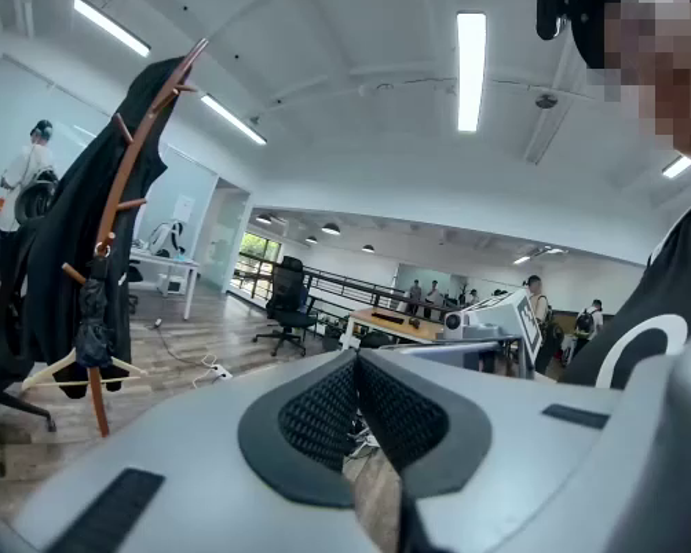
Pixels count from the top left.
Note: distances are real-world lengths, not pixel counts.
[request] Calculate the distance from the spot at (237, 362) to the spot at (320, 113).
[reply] 379.5 cm.
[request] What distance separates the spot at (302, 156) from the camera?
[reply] 389.5 cm.
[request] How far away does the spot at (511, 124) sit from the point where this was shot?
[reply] 191.1 cm.
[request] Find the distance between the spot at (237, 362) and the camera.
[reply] 190.9 cm.
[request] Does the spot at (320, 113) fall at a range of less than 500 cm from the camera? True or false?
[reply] True.
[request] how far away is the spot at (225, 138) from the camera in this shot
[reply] 331.5 cm.
